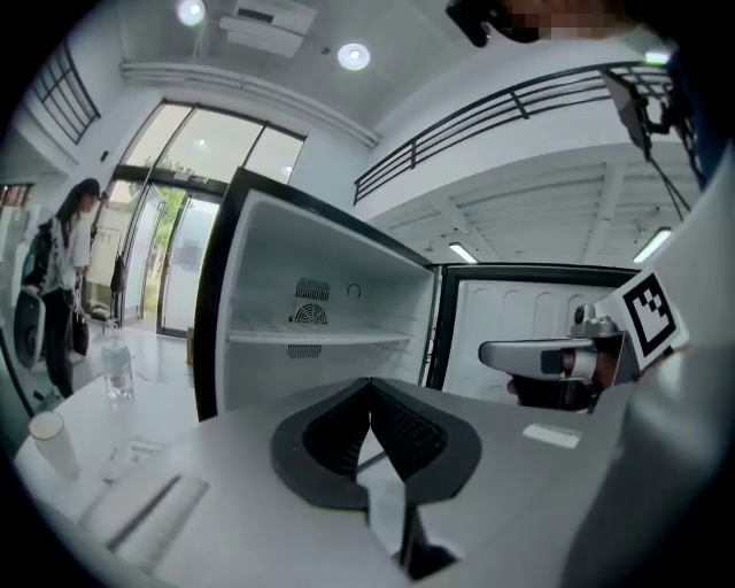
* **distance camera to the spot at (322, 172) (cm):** 298
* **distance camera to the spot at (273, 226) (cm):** 20
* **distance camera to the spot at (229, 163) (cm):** 222
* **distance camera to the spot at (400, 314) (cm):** 43
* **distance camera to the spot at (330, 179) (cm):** 307
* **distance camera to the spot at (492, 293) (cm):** 29
